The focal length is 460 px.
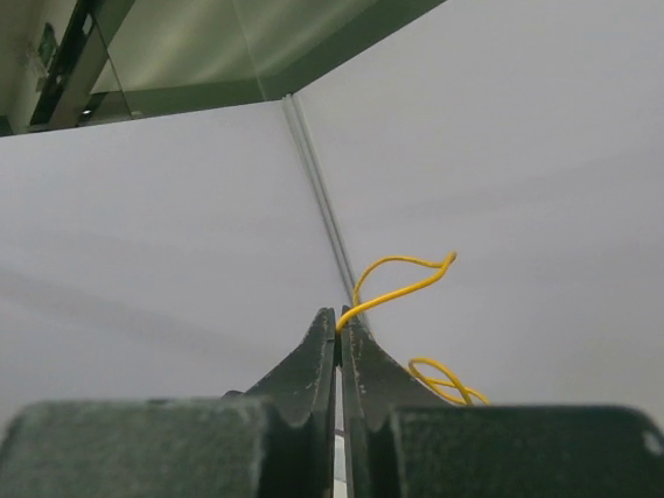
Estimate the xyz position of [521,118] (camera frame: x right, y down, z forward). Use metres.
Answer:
(0.353, -0.244, 0.844)

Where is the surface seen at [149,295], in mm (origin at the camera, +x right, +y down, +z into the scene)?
(-388, 100, 974)

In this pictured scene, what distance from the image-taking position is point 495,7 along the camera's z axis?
821 millimetres

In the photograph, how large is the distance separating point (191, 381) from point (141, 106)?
98.98 inches

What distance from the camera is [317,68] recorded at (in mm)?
1896

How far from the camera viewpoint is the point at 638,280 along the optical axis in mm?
778

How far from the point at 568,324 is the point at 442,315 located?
300mm

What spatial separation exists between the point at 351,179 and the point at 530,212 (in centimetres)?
47.3

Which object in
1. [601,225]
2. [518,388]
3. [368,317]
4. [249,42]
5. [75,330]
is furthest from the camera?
[249,42]

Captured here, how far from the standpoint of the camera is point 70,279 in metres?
0.886

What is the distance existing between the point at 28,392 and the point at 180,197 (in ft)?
1.579

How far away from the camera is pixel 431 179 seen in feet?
3.362

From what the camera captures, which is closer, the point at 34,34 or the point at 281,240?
the point at 281,240

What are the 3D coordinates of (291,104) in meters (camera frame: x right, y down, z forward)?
(-0.111, -0.393, 1.251)

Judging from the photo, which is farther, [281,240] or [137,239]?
[281,240]

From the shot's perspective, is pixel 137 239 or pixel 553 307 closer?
pixel 553 307

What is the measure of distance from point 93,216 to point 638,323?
1060mm

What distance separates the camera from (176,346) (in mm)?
998

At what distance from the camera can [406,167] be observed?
1.064m

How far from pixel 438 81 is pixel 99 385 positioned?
0.916 m

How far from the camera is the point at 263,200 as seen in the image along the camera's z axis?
3.863 ft

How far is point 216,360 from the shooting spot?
3.445 ft

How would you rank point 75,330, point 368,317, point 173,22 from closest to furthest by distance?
point 75,330, point 368,317, point 173,22
